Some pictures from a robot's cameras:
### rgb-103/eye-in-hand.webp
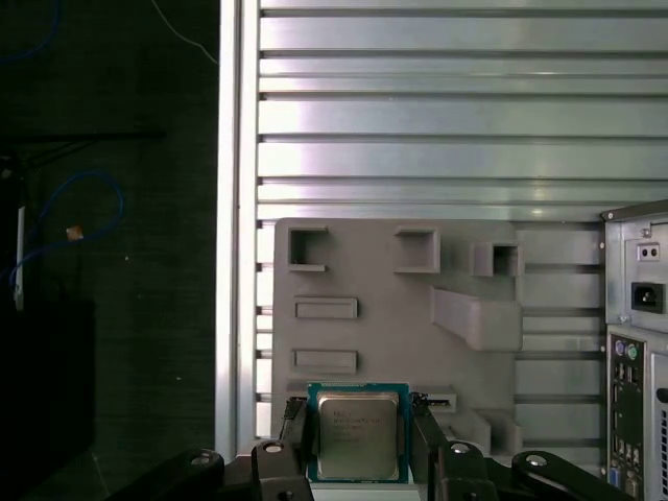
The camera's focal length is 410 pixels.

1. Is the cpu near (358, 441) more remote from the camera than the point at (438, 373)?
no
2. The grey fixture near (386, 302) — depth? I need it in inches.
about 14.6 inches
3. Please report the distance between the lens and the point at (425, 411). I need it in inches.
about 5.5 inches
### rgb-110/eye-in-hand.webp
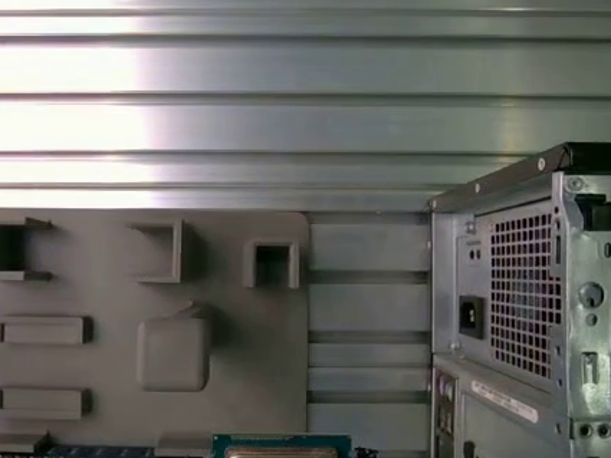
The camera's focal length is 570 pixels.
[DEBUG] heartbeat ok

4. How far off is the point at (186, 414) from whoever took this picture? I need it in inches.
about 14.1 inches
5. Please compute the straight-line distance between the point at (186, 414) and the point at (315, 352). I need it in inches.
about 3.7 inches
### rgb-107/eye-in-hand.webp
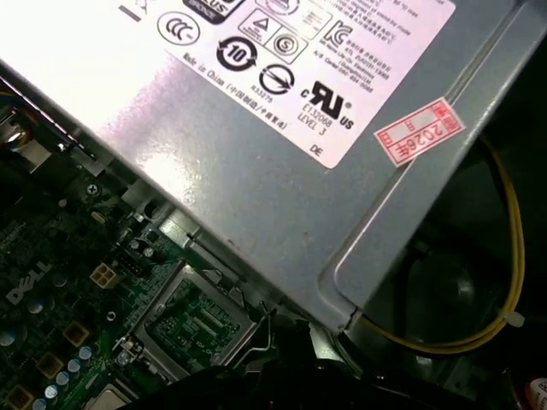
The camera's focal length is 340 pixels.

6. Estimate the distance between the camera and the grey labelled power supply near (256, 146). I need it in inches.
about 2.1 inches
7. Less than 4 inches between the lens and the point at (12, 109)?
no
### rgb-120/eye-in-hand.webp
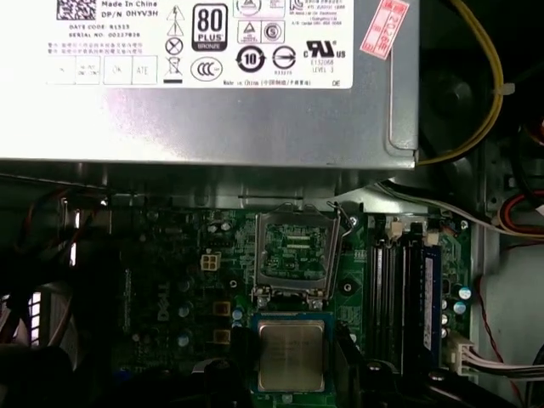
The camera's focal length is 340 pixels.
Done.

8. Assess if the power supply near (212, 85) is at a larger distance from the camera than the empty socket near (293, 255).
no
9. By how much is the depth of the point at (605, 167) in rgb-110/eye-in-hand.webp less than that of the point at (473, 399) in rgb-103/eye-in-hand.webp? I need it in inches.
5.8 inches
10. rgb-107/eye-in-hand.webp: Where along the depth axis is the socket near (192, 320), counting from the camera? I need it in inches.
about 7.1 inches
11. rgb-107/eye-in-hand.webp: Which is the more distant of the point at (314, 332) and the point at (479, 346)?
the point at (314, 332)
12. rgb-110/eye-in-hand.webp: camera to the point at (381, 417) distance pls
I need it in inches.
about 14.8 inches
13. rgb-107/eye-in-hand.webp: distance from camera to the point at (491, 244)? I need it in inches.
about 7.8 inches
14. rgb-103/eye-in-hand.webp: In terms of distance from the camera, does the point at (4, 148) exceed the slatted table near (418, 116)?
yes
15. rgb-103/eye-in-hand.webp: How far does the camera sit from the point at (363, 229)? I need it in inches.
about 14.7 inches
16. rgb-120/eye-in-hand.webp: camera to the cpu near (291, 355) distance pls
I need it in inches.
about 5.9 inches
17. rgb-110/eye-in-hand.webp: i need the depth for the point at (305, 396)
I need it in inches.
about 14.5 inches
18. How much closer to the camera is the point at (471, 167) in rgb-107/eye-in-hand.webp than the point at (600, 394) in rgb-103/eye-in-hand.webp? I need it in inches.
8.5 inches
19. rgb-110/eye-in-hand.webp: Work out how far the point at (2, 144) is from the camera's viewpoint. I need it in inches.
about 14.5 inches
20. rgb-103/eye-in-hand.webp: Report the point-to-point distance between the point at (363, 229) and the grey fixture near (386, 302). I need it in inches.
about 2.7 inches
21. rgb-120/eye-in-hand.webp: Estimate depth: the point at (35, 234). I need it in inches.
about 6.3 inches
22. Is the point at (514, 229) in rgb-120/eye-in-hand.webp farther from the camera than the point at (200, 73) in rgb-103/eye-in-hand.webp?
no
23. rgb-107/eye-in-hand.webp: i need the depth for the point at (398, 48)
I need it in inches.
about 2.4 inches
